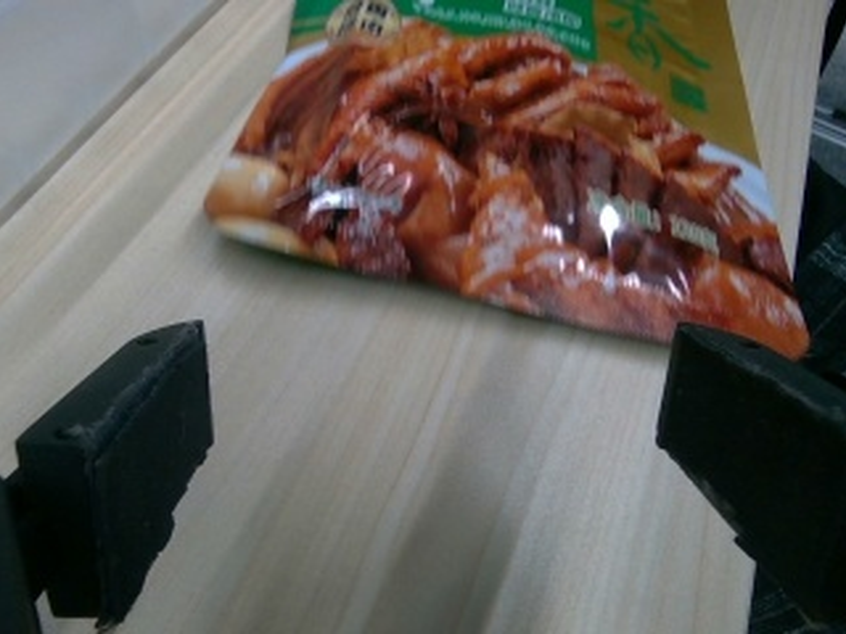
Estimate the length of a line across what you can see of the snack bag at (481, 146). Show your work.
Physical size: about 15.8 cm
Edges: (248, 119), (763, 179)
Size in the image = sqrt((763 - 248)^2 + (179 - 119)^2) = 518 px
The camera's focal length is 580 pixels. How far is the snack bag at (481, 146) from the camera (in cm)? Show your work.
Depth = focal length * physical size / size in the image = 580 * 15.8 / 518 = 17.7 cm
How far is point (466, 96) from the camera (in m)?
0.167
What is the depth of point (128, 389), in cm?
7.3
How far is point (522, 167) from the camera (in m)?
0.159
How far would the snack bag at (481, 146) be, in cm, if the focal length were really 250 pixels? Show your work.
Depth = focal length * physical size / size in the image = 250 * 15.8 / 518 = 7.6 cm
